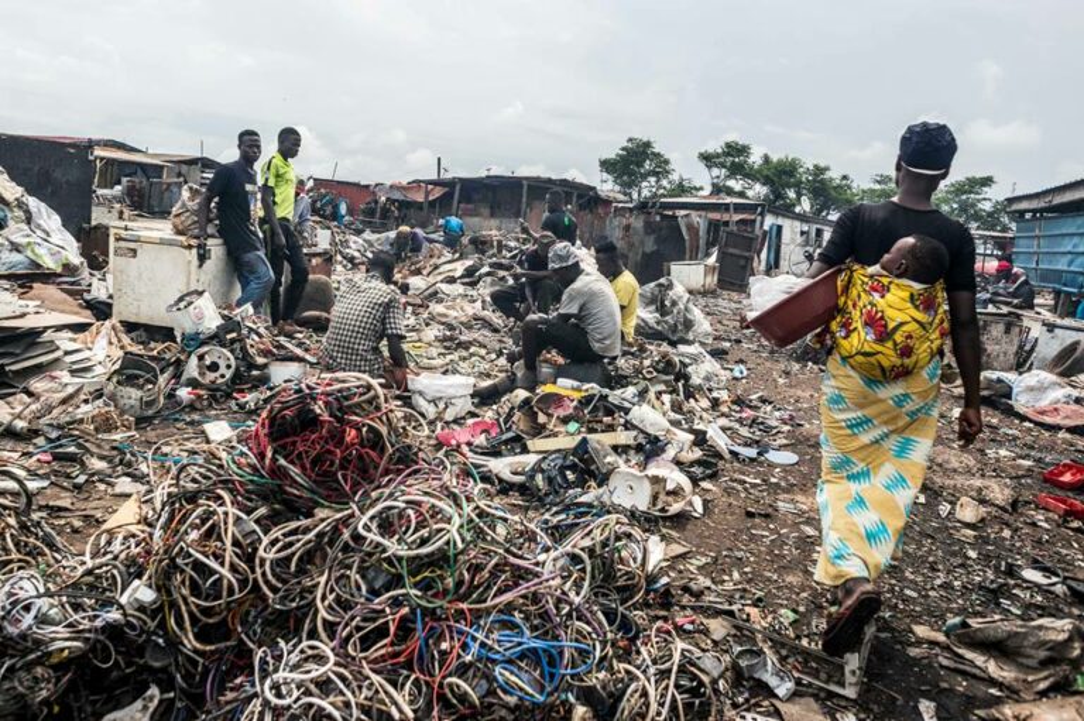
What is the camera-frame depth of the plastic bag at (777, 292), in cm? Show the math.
Opposite edges: (746, 319), (811, 280)
Real size parallel to the image plane ≈ 29.7 cm
Size in the image = √((811 − 746)² + (319 − 280)²) = 76 px
Focal length ≈ 690 px
Depth = focal length × real size ÷ size in the image = 690 × 29.7 ÷ 76 = 269.6 cm
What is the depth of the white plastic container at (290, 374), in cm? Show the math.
Opposite edges: (267, 369), (307, 369)
Real size parallel to the image plane ≈ 31.3 cm
Size in the image = 307 − 267 = 40 px
Depth = focal length × real size ÷ size in the image = 690 × 31.3 ÷ 40 = 539.9 cm
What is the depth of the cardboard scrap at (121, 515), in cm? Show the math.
Opposite edges: (102, 531), (140, 495)
Real size parallel to the image plane ≈ 24.1 cm
Size in the image = √((140 − 102)² + (531 − 495)²) = 52 px
Depth = focal length × real size ÷ size in the image = 690 × 24.1 ÷ 52 = 319.8 cm
